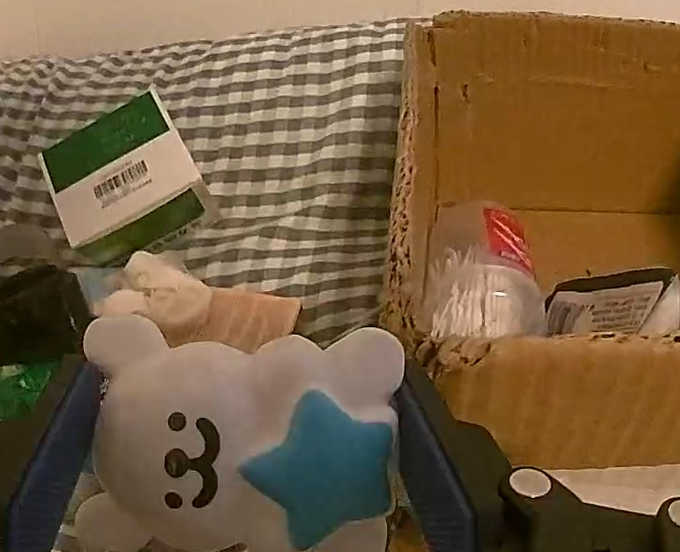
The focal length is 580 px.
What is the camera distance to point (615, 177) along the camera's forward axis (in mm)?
345

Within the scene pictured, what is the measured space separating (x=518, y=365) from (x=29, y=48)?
536 mm

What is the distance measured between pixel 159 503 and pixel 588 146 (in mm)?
328

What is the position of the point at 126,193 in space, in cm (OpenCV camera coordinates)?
(-11.8, -4.5, 30.1)

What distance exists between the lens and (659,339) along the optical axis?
4.68 inches

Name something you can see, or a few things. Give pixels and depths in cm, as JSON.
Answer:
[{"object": "dark packet", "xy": [611, 307], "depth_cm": 23.3}, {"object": "white bear-shaped plush toy", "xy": [233, 433], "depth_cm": 10.3}, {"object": "open cardboard box", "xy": [662, 405], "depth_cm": 12.7}]

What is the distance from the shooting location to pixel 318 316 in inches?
12.43

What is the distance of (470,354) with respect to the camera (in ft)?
0.411

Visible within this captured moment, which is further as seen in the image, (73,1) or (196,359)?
(73,1)

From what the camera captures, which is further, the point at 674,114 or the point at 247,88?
the point at 247,88

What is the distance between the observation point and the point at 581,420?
0.133 m

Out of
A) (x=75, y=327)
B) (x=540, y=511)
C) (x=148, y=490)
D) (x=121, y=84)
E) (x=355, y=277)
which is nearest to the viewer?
(x=540, y=511)

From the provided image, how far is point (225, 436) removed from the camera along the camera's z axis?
0.102m

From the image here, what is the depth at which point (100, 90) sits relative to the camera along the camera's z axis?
39.8 centimetres

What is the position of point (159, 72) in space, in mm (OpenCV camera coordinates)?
(-137, -157, 407)

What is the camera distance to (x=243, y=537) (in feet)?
0.343

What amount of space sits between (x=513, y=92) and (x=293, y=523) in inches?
11.44

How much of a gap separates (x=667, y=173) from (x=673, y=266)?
0.062m
